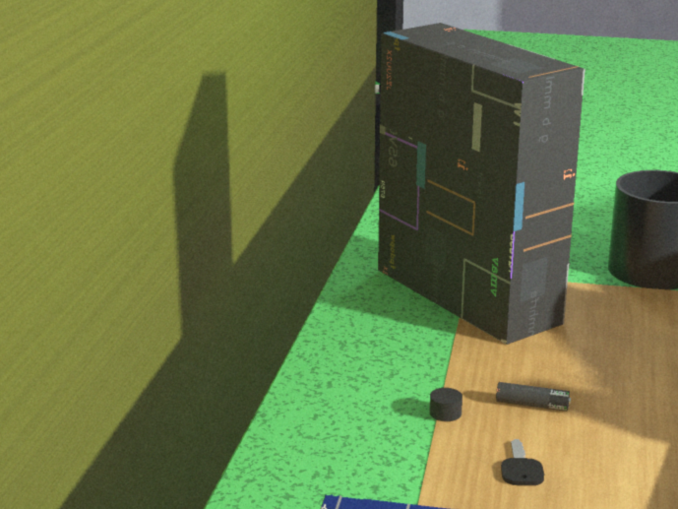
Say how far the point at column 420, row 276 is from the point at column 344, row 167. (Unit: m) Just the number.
0.737
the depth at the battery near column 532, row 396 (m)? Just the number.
0.898
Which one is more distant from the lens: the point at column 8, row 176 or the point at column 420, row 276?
point at column 420, row 276
